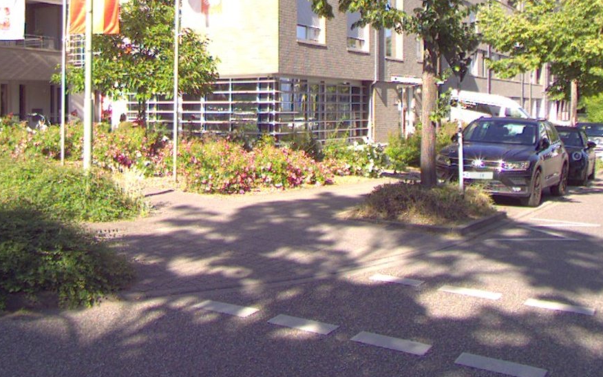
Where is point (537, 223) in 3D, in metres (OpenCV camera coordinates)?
(3.31, 0.45, 10.48)

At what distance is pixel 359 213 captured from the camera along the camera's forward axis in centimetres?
1021

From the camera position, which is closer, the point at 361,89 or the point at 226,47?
the point at 226,47

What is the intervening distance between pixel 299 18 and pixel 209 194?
1268 cm

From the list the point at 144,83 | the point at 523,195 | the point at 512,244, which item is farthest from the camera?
the point at 144,83

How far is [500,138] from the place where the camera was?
13827 mm

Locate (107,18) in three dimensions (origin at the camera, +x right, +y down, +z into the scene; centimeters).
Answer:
(-420, -351, 1408)

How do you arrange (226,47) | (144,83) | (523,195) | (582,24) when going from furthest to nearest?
(582,24) → (226,47) → (144,83) → (523,195)

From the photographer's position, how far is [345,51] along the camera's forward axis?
2541 centimetres

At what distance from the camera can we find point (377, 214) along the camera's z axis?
33.1 feet

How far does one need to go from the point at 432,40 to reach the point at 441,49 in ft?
0.66

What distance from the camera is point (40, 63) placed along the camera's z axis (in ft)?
78.8

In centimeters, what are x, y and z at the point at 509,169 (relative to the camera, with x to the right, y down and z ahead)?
(370, -37, 1312)

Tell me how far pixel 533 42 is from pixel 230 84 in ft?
33.6

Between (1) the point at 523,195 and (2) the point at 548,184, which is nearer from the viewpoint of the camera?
(1) the point at 523,195

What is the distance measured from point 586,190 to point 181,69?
30.5 feet

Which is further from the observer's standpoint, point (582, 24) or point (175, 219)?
point (582, 24)

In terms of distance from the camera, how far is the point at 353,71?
2614 cm

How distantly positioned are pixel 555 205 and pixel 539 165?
120 cm

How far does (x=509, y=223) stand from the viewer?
10.5 meters

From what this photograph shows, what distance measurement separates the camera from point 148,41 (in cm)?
1511

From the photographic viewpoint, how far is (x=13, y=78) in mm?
25724

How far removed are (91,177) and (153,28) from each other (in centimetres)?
705
